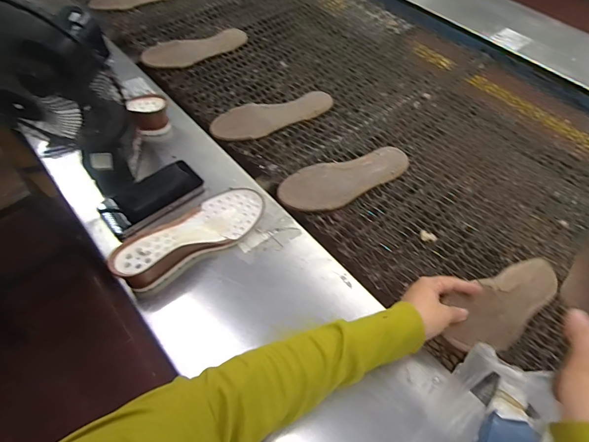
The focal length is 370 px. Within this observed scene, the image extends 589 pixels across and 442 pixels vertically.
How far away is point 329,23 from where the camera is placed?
1.020 metres

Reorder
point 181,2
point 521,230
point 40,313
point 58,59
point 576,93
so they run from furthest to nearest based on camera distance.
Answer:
1. point 40,313
2. point 181,2
3. point 576,93
4. point 521,230
5. point 58,59

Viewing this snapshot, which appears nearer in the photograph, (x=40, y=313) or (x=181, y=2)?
(x=181, y=2)

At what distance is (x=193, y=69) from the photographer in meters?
0.888

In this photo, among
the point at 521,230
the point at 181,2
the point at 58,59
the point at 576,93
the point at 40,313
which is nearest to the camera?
the point at 58,59

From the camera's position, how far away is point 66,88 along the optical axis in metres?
0.522

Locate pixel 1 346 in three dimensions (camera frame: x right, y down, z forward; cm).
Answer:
(-122.5, 52.3, 155.0)

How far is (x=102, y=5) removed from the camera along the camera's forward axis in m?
1.020

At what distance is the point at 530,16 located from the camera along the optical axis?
1030 millimetres

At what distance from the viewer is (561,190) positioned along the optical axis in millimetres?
708

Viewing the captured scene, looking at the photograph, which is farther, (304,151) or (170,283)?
(304,151)

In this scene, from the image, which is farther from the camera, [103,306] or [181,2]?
[103,306]

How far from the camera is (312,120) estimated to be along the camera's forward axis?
78.1 cm

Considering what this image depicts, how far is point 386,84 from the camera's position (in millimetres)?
864

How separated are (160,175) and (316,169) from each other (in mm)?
265

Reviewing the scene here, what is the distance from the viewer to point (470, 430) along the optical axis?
16.94 inches

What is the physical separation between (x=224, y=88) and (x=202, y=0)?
0.402 meters

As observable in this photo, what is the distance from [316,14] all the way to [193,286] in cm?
87.8

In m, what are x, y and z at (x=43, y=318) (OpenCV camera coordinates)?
(-1.080, 0.421, 1.592)

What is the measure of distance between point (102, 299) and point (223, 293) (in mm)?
1358

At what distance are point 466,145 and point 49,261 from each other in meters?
1.580

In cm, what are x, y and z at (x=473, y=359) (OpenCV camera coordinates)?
(19.9, 15.4, 41.3)

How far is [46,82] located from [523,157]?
83.7 centimetres
